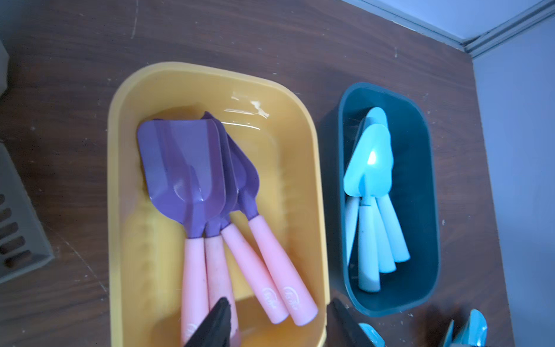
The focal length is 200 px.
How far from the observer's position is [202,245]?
18.5cm

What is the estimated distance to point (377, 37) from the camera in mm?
389

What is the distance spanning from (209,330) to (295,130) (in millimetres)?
192

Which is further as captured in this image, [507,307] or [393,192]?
[507,307]

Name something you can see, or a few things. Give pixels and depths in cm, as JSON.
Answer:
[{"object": "teal box", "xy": [422, 211], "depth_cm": 29.7}, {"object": "yellow storage box", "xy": [122, 149], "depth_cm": 14.1}]

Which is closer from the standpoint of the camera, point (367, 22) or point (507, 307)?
point (367, 22)

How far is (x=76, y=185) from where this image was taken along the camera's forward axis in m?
0.173

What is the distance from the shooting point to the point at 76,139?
0.584 ft

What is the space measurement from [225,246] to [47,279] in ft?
0.470

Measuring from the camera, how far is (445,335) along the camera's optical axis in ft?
1.107

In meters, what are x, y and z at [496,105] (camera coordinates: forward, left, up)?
(0.528, -0.573, 0.165)

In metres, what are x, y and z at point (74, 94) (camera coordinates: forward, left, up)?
(0.183, 0.186, 0.067)

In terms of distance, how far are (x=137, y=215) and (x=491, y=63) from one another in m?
0.840

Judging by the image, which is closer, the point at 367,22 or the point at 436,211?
the point at 436,211

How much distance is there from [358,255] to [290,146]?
16.7 centimetres

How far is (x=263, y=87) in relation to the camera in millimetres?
197

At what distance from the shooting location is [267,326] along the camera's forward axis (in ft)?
0.692

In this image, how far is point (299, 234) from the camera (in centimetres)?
22.8
